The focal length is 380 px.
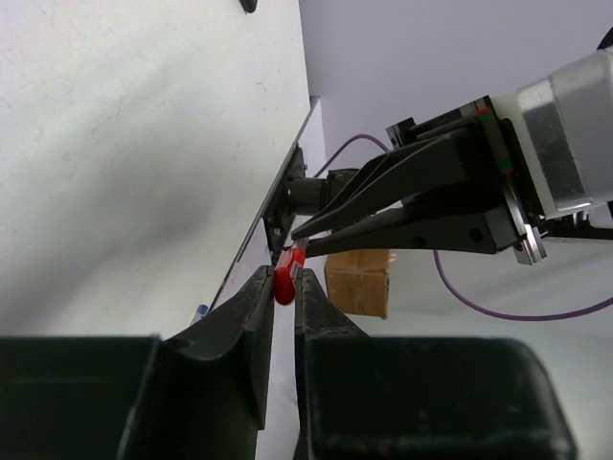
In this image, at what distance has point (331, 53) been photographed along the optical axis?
720 mm

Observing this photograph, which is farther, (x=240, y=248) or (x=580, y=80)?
(x=240, y=248)

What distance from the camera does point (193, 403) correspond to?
0.05 m

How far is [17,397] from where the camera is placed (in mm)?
32

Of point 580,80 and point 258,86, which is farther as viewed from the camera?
point 258,86

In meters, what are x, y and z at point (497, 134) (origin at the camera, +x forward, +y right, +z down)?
(0.160, 0.085, -0.042)

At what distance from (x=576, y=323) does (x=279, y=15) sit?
1.20 m

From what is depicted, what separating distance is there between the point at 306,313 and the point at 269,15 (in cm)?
51.4

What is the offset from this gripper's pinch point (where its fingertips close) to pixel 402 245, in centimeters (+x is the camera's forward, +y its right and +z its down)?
(5.6, 6.2, -1.0)

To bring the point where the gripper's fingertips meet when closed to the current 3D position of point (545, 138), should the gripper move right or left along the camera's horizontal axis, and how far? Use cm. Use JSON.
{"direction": "right", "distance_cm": 8.3}

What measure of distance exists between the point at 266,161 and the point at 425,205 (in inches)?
14.25

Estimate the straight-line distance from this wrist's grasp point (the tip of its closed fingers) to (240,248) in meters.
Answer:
0.32

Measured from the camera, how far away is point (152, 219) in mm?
299

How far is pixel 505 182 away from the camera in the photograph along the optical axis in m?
0.16

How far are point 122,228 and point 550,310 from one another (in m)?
1.22

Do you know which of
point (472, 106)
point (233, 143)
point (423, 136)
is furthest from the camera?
point (233, 143)

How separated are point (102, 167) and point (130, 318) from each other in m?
0.11

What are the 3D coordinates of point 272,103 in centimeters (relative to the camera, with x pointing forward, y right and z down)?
(53.9, -3.9, -18.7)

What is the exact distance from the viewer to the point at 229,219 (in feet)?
1.42

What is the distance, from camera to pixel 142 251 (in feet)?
0.95

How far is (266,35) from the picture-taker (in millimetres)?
495

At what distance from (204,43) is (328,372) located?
0.38 m

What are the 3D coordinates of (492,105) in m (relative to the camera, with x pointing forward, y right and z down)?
(0.162, 0.084, -0.055)

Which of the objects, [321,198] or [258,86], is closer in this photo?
[258,86]

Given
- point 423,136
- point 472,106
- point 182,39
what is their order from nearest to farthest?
point 472,106 < point 423,136 < point 182,39

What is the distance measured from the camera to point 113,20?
0.24m

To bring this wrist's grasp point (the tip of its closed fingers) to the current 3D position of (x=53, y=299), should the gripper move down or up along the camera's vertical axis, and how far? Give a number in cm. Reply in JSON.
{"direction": "down", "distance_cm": 2.1}
